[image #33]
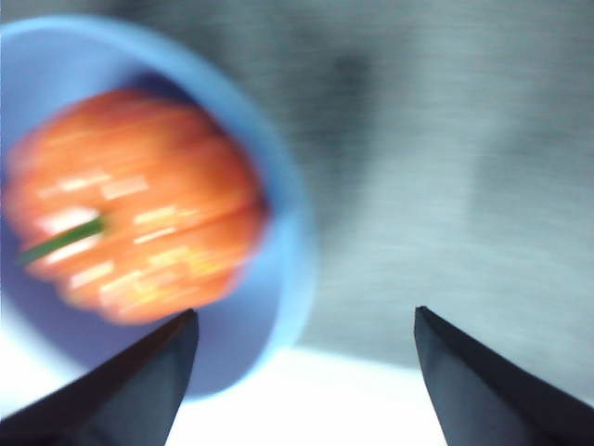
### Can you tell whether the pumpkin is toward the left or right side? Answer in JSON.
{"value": "left"}

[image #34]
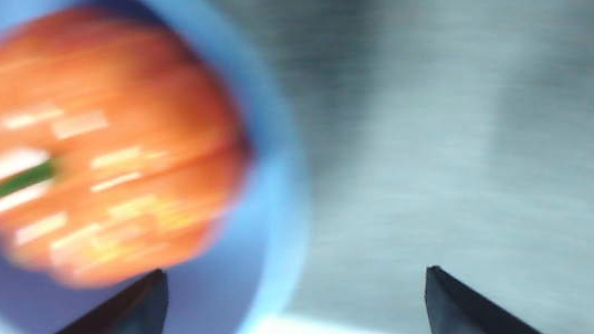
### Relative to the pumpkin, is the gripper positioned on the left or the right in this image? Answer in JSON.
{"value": "right"}

